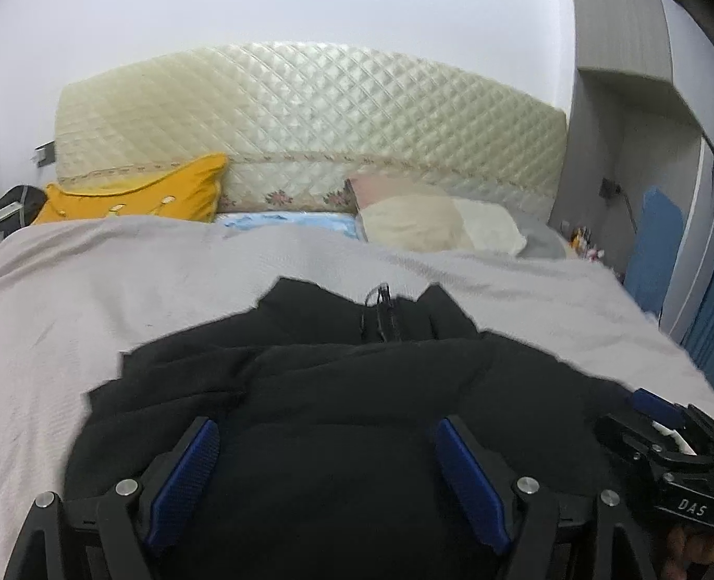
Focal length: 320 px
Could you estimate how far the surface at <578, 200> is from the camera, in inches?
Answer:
41.2in.
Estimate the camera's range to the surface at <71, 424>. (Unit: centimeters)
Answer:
18.7cm.
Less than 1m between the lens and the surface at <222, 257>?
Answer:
Yes.
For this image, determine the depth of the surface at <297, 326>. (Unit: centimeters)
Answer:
26.8cm.
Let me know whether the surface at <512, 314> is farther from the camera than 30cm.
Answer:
Yes.
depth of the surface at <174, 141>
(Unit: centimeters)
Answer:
72.9cm.
